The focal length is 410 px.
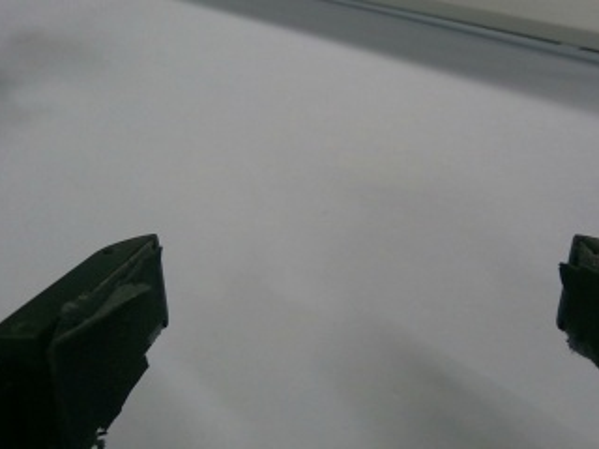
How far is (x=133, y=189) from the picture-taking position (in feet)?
0.71

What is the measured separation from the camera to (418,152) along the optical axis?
0.20 metres

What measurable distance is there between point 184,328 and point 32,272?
86 millimetres

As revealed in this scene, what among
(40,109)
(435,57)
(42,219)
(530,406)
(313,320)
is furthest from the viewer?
(40,109)

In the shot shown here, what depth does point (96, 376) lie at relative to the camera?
0.07 meters

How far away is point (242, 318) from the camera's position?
0.522 ft

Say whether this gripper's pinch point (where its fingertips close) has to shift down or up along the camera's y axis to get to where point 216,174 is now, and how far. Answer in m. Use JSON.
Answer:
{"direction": "up", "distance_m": 0.032}

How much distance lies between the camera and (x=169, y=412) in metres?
0.14

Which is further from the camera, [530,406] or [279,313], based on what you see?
[279,313]

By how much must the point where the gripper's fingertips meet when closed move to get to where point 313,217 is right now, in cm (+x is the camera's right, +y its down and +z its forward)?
(-0.9, -0.9, 7.2)

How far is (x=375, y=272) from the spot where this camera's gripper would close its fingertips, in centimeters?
5.3

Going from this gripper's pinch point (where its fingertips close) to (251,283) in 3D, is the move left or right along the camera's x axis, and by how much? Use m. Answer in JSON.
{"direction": "left", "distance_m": 0.035}

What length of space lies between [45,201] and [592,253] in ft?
0.79

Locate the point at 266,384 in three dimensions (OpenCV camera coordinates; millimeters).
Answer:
(-11, 55, 142)

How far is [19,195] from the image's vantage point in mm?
230

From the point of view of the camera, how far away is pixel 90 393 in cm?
6.4

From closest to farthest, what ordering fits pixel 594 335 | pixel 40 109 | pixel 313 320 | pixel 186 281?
1. pixel 594 335
2. pixel 313 320
3. pixel 186 281
4. pixel 40 109

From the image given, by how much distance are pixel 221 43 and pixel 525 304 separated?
0.26m

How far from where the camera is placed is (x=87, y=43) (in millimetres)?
333

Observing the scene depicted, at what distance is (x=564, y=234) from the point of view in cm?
15.5

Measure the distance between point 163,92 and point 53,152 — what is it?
7.5cm

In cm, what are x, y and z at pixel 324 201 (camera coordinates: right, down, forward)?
(1.2, -1.1, 18.9)

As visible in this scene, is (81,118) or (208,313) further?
(81,118)

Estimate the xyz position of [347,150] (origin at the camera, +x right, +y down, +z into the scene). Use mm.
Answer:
(25, -38, 206)

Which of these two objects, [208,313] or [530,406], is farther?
[208,313]

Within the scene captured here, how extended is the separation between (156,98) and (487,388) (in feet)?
0.81
